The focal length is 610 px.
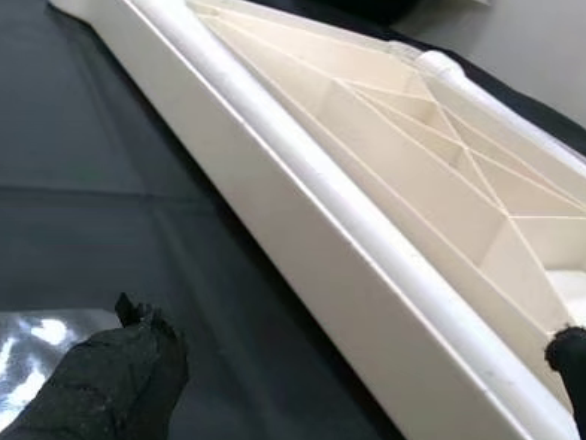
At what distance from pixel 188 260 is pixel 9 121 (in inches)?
4.07

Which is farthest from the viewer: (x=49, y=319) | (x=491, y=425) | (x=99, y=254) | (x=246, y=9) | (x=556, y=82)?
(x=556, y=82)

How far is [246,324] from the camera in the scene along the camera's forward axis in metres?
0.195

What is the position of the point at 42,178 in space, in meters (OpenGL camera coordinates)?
(-0.090, 0.015, -0.229)

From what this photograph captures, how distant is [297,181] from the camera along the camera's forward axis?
206 mm

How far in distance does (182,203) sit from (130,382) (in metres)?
0.173

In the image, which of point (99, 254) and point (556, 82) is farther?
point (556, 82)

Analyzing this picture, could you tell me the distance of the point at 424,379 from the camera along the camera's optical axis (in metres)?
0.156

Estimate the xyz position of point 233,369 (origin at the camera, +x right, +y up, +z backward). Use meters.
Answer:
(-0.017, -0.043, -0.175)

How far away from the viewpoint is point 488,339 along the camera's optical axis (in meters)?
0.152

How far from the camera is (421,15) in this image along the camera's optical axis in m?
0.973

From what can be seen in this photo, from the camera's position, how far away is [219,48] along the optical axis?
298 mm

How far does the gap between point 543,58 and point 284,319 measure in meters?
0.748

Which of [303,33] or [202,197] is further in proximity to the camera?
[303,33]

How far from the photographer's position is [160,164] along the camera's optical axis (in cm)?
27.0

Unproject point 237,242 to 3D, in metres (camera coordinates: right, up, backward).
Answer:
(-0.021, -0.009, -0.235)

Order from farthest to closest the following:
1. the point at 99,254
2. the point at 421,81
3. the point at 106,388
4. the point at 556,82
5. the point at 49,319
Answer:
1. the point at 556,82
2. the point at 421,81
3. the point at 99,254
4. the point at 49,319
5. the point at 106,388

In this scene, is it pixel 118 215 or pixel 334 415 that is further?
pixel 118 215

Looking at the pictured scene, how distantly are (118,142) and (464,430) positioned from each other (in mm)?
196

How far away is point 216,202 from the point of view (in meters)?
0.255

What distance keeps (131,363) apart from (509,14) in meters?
0.900

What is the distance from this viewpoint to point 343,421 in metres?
0.171

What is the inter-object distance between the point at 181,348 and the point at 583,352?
0.211 ft
